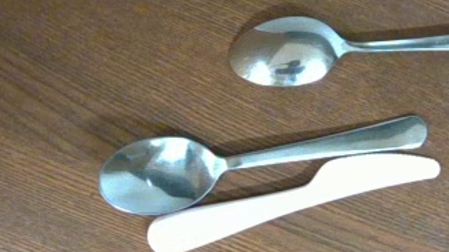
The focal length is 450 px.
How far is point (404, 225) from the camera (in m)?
0.264
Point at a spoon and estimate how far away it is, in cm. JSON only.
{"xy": [291, 48], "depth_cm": 26.6}
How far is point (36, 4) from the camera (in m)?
0.260
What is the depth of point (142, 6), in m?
0.266
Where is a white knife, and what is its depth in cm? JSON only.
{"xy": [193, 227], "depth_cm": 24.8}
